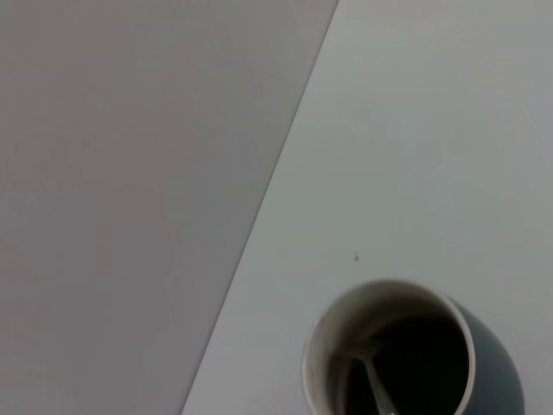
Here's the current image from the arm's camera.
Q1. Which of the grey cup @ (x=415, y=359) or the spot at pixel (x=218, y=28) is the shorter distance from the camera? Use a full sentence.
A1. In this photo, of the grey cup @ (x=415, y=359) and the spot at pixel (x=218, y=28), the one closer to the camera is the grey cup @ (x=415, y=359).

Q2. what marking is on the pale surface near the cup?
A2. a small reddish-brown speck

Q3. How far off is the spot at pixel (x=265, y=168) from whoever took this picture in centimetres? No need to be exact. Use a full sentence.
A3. The spot at pixel (x=265, y=168) has a depth from the camera of 45 centimeters.

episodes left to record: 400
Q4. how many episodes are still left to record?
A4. 400 episodes

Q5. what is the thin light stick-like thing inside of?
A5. the cup

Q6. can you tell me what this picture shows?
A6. a round cup with a dark inside and a thin light stick-like thing in it, on a pale surface next to a plain grey area.

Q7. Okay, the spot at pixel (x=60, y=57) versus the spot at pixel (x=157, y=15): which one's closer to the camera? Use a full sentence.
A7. Comparing the spot at pixel (x=60, y=57) with the spot at pixel (x=157, y=15), the nearer to the camera is the spot at pixel (x=60, y=57).

